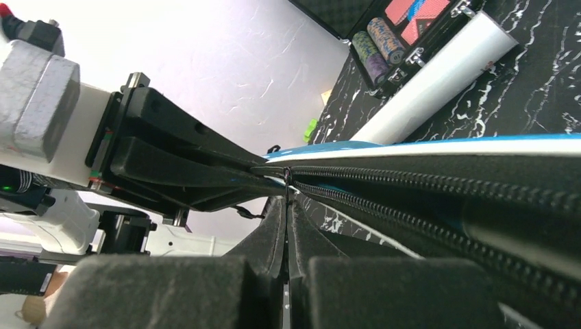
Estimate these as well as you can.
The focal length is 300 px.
point (131,114) camera distance ... 17.3 cm
point (186,46) range from camera ... 68.3 cm
closer: point (118,127) or point (339,50) ... Point (118,127)
